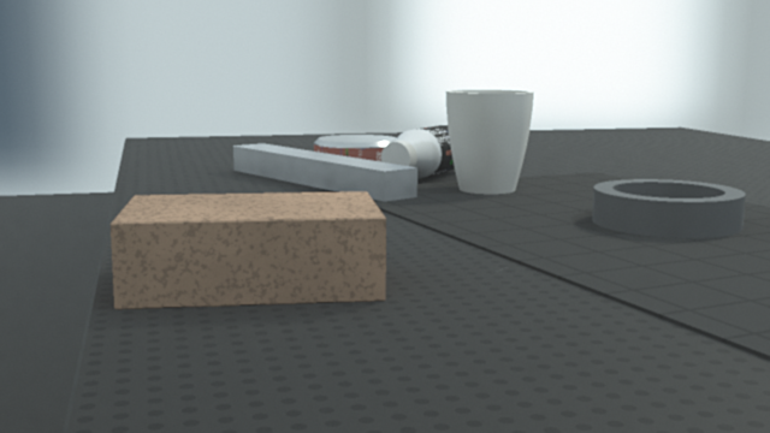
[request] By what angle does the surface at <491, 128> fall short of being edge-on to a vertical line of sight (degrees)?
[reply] 8
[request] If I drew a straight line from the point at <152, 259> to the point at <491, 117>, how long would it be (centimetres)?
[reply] 38.3
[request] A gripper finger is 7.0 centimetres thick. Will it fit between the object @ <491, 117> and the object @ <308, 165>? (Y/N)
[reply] N
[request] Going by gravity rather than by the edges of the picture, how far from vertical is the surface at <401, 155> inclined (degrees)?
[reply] 1
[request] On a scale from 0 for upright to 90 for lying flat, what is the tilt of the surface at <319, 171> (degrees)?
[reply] 0
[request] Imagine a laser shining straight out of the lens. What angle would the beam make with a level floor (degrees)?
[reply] 11
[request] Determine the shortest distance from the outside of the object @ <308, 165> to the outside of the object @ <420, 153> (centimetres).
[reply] 2.9
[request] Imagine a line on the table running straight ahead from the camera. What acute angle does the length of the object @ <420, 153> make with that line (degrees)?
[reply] 30
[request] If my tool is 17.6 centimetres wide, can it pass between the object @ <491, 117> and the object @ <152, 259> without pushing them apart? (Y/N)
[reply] Y
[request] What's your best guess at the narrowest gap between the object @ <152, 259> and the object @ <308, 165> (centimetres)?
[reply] 20.4
